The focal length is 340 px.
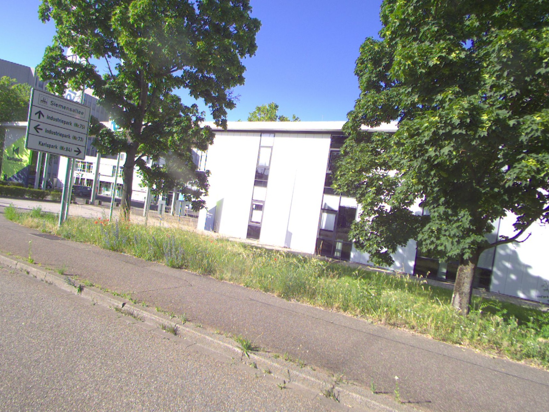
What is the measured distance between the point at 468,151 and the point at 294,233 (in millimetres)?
16836

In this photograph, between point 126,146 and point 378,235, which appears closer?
point 378,235

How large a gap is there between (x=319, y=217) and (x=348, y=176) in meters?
13.2

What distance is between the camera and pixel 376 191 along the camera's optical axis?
8941 millimetres

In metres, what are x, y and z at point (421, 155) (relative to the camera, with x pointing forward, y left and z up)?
(5.30, -2.23, 0.73)

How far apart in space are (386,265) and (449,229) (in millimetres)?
2820

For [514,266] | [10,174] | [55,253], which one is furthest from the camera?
[10,174]

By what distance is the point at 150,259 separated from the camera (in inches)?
319

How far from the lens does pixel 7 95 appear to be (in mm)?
44453

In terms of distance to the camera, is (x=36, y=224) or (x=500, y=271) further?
(x=500, y=271)

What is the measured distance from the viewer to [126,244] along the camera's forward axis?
8.86m

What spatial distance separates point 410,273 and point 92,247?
16.6 m

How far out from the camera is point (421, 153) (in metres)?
5.31

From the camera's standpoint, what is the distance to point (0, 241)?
7701 mm

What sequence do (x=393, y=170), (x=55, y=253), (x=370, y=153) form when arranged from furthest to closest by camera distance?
(x=393, y=170)
(x=370, y=153)
(x=55, y=253)

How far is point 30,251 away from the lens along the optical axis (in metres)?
7.07

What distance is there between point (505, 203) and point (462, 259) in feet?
7.81

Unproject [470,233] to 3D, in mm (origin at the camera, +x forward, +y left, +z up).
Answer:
(7778, -4350, -597)

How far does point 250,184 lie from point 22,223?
15.4m

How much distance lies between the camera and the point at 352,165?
9.83m

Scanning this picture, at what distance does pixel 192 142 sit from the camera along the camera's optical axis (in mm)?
14035

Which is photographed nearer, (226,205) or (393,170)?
(393,170)

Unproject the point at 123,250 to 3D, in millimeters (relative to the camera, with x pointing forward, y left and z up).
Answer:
(8753, 4023, -1141)
